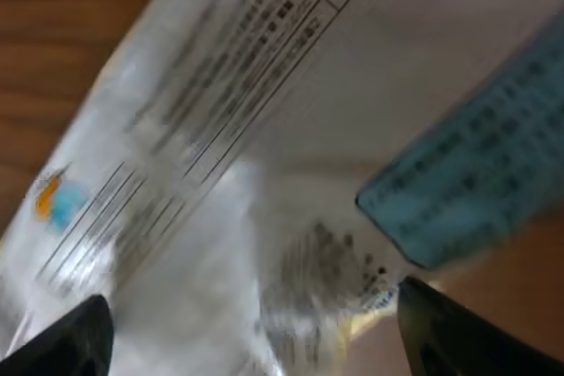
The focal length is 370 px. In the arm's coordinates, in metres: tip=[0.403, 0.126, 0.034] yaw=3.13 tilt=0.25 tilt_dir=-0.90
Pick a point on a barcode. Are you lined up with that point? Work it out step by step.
Barcode: at (1, 312)
Spot straight below the gripper: (260, 250)
Gap right in the picture: about -0.119 m
Gap up in the picture: about -0.041 m
Picture right, in the arm's axes = (cos(yaw), sin(yaw)) = (cos(3.13), sin(3.13)) = (-1.000, 0.012)
Picture up, in the arm's axes = (-sin(yaw), cos(yaw)) = (-0.012, -1.000)
Move = gap right * picture right + gap up * picture up = -0.119 * (-1.000, 0.012) + (-0.041) * (-0.012, -1.000) = (0.119, 0.040) m
Goal = tip + move = (0.403, 0.126) + (0.119, 0.040) = (0.522, 0.166) m
Distance to move = sqrt(0.119^2 + 0.040^2) = 0.126 m
Lined up (within 0.02 m)? 0.126 >= 0.02, so no
